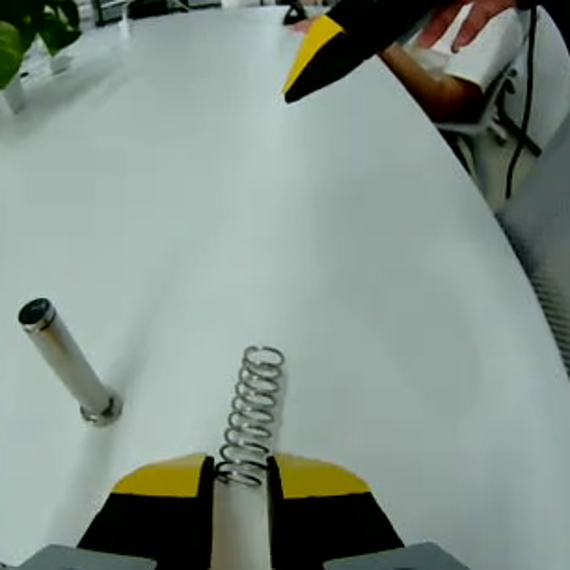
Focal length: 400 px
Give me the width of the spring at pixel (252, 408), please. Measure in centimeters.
It's about 1.8 centimeters across.
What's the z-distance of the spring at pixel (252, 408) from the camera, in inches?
About 5.5 inches.
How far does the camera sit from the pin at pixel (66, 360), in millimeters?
That's 117 millimeters.
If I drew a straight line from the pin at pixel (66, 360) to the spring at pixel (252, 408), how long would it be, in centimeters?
Roughly 6.8 centimeters in a straight line.
